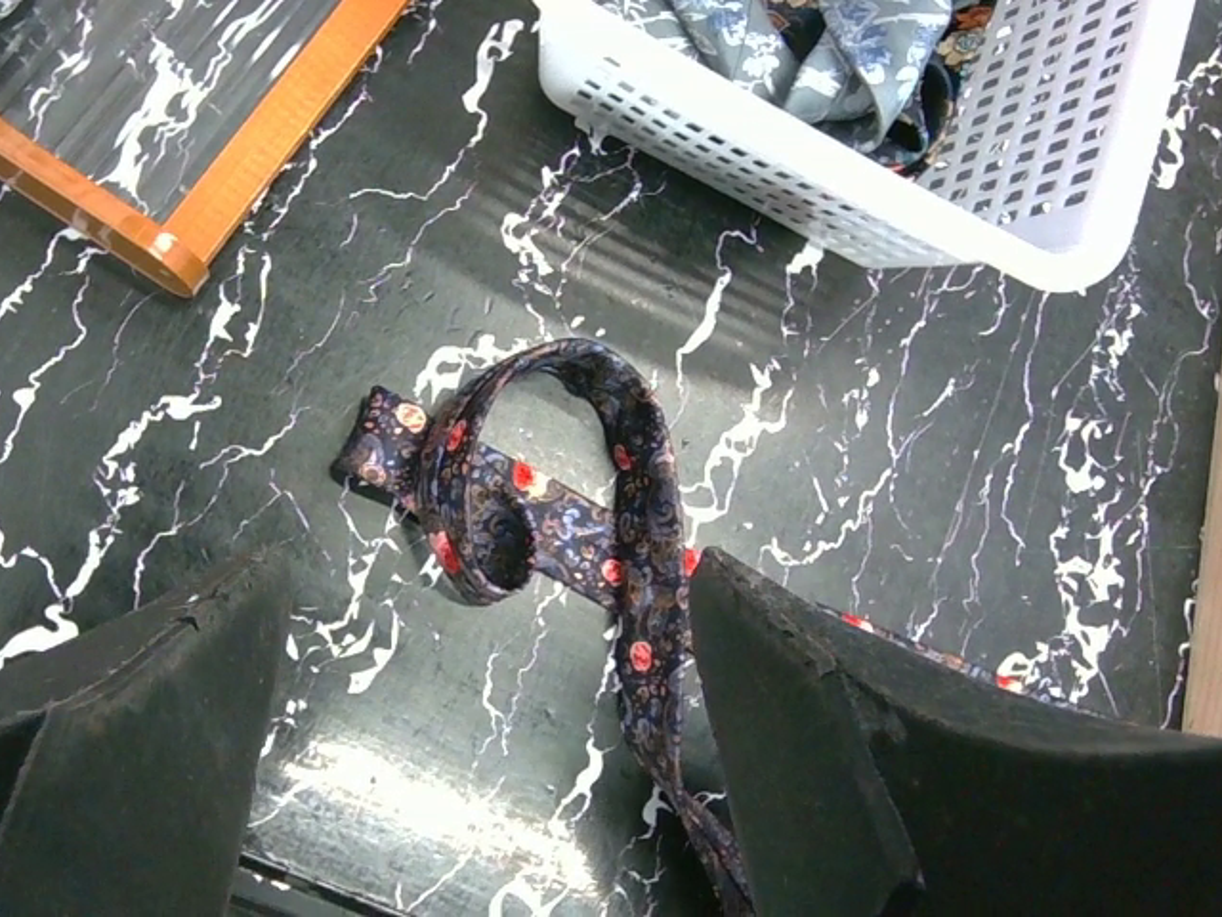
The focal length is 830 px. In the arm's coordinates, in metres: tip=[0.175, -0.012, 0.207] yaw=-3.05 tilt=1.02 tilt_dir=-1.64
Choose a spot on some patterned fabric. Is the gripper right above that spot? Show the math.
Patterned fabric: pixel (510, 526)
Going straight down, the gripper lands at: (373, 565)
Gap right in the image ~ 0.058 m
Gap up in the image ~ 0.017 m
Image right, in the arm's axes = (cos(yaw), sin(yaw)) = (cos(-3.05), sin(-3.05)) = (-0.996, -0.091)
Image up, in the arm's axes = (-sin(yaw), cos(yaw)) = (0.091, -0.996)
Move = gap right * image right + gap up * image up = 0.058 * (-0.996, -0.091) + 0.017 * (0.091, -0.996) = (-0.056, -0.022) m
New position = tip + move = (0.175, -0.012) + (-0.056, -0.022) = (0.119, -0.034) m
Length of the move = sqrt((-0.056)**2 + (-0.022)**2) = 0.060 m
Lined up (within 0.02 m)? 0.060 >= 0.02, so no
